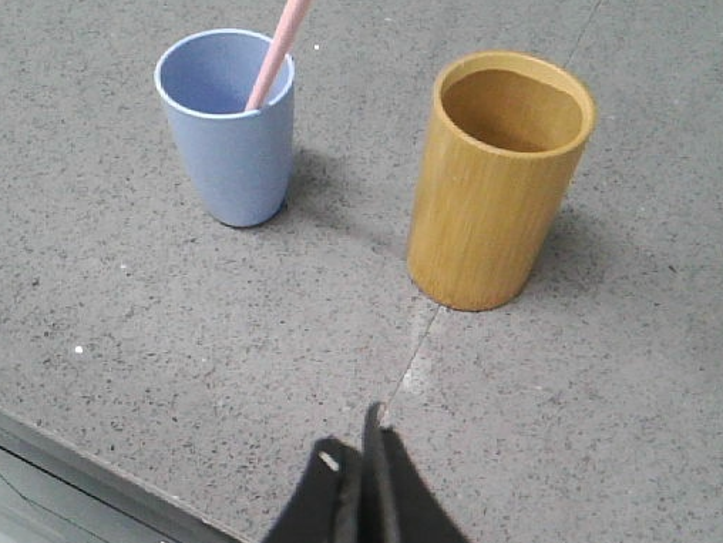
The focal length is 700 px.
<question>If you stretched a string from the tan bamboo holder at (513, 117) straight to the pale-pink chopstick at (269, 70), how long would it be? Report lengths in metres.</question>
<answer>0.142 metres</answer>
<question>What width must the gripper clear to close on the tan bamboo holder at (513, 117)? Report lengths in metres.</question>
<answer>0.076 metres</answer>
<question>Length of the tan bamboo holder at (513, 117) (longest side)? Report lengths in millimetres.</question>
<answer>146 millimetres</answer>
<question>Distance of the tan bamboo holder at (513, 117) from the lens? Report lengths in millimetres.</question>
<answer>399 millimetres</answer>
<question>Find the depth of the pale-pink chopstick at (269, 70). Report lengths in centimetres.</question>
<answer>34.8 centimetres</answer>
